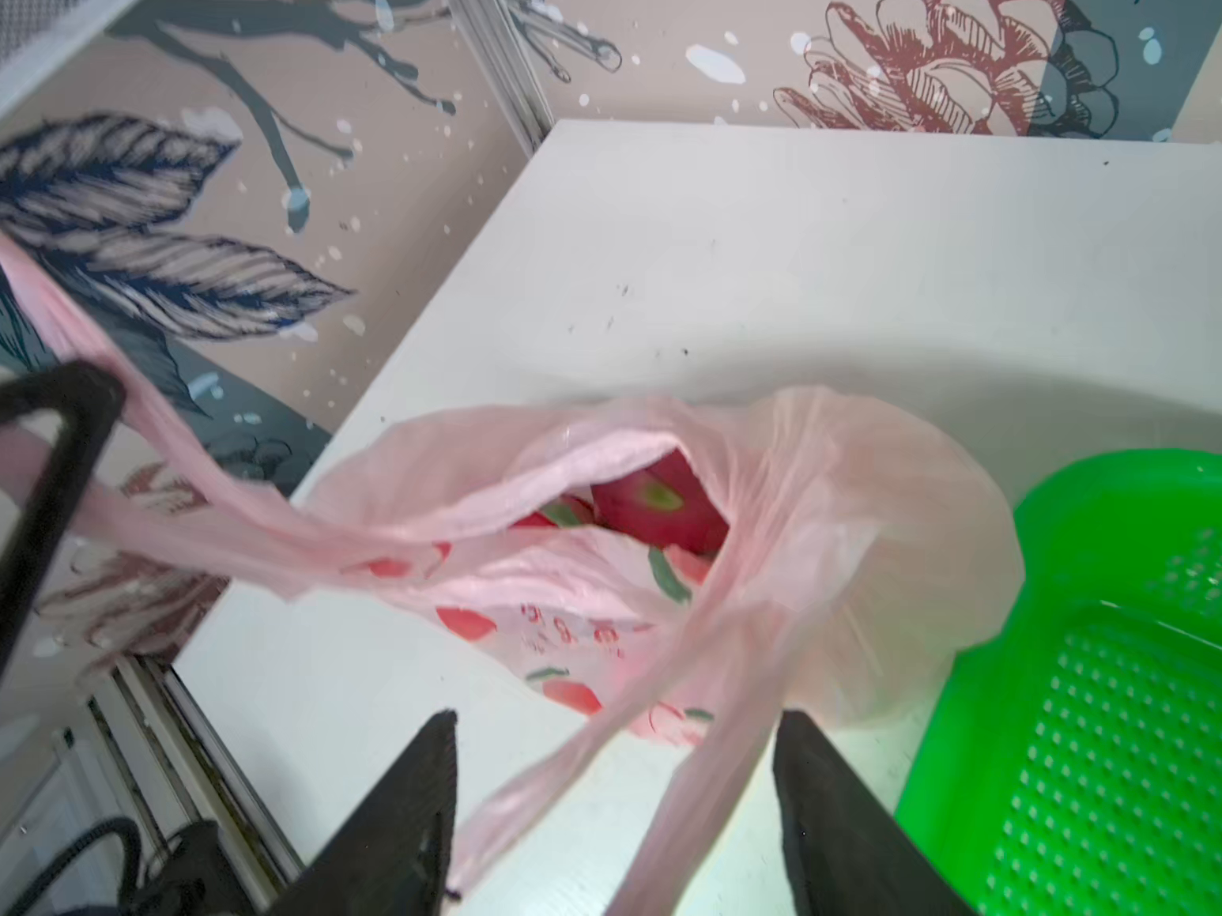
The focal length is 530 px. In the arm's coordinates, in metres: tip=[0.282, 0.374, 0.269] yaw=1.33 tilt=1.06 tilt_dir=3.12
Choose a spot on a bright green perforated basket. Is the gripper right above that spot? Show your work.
Bright green perforated basket: pixel (1193, 665)
Spot straight below the gripper: (785, 775)
Error right in the image ≈ 0.199 m
Error up in the image ≈ 0.043 m
Image right, in the arm's axes = (cos(yaw), sin(yaw)) = (cos(1.33), sin(1.33)) = (0.238, 0.971)
Image up, in the arm's axes = (-sin(yaw), cos(yaw)) = (-0.971, 0.238)
Move = error right × image right + error up × image up = 0.199 × (0.238, 0.971) + 0.043 × (-0.971, 0.238) = (0.006, 0.203) m
Goal = tip + move = (0.282, 0.374) + (0.006, 0.203) = (0.288, 0.577) m
Distance to move = √(0.006² + 0.203²) = 0.203 m
Lined up (within 0.02 m)? 0.203 ≥ 0.02, so no
